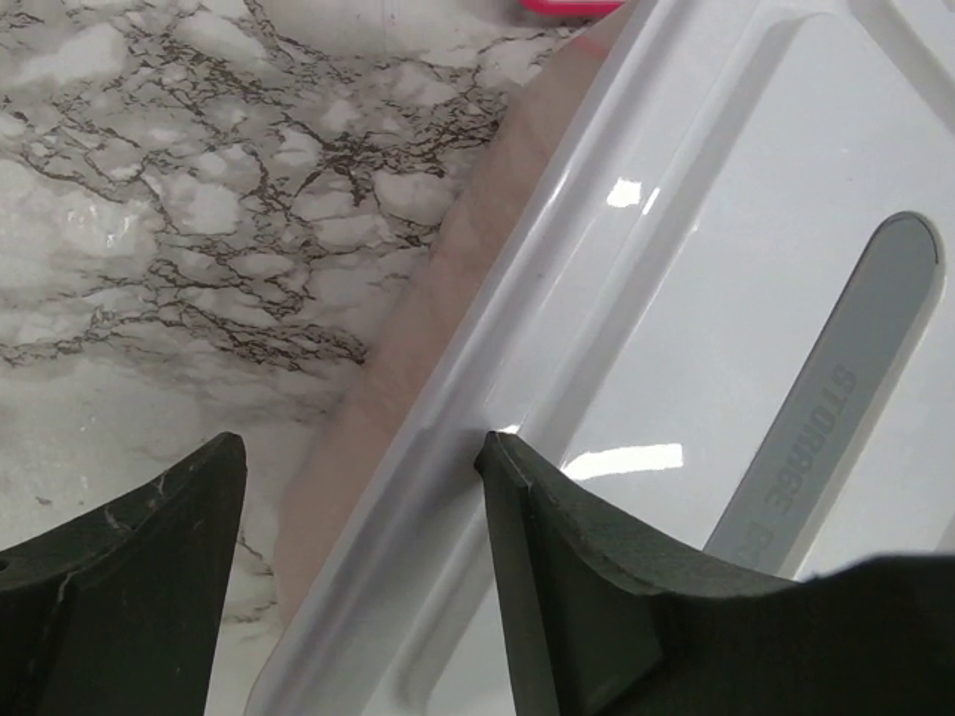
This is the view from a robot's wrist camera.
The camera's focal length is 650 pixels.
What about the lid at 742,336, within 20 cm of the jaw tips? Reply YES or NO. YES
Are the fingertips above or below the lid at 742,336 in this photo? below
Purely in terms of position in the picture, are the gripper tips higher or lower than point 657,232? lower
